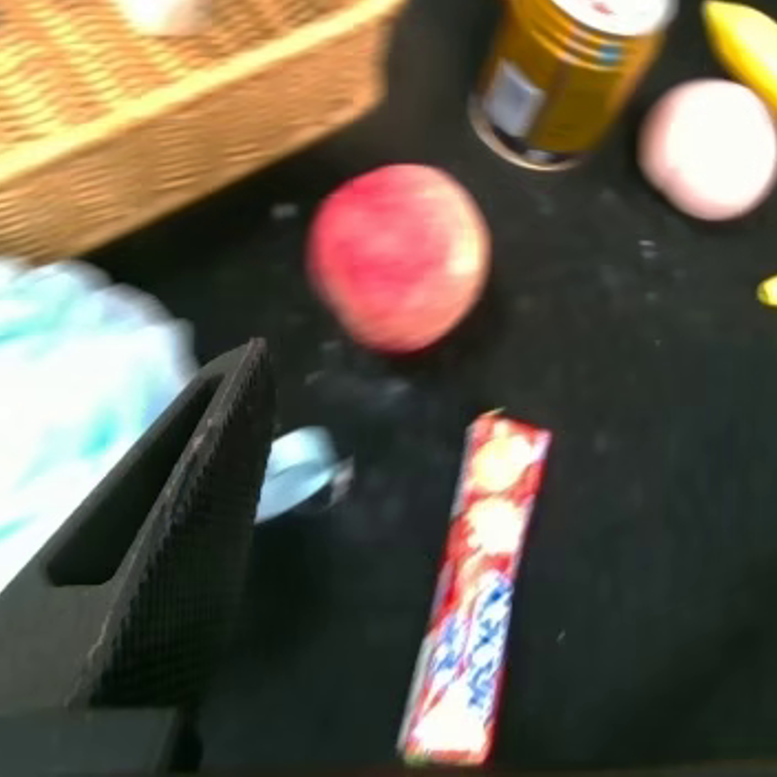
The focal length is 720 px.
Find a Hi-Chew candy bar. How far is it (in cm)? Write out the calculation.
Position in the image: (446, 725)
Edge pixels: (438, 584), (511, 600)
Span in the image = sqrt((511 - 438)**2 + (600 - 584)**2) = 75 px
Actual span ~ 2.8 cm
Distance = focal length * actual span / span in the image = 720 * 2.8 / 75 = 26.9 cm
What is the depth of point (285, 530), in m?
0.273
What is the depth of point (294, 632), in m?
0.263
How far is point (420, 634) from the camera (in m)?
0.274
